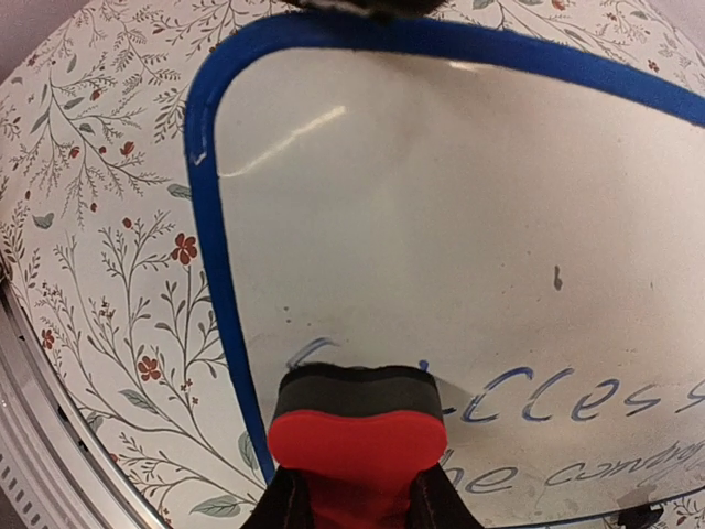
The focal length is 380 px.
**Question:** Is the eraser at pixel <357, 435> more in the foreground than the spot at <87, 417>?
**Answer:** Yes

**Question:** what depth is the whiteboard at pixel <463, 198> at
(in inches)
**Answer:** About 2.4 in from the camera.

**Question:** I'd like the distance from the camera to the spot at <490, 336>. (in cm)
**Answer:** Around 7.7 cm.

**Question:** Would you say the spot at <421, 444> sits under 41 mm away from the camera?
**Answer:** No

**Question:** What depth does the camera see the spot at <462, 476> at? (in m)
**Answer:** Depth: 0.118 m.

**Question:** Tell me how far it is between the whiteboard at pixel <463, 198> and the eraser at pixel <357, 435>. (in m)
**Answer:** Around 0.049 m, point to point.

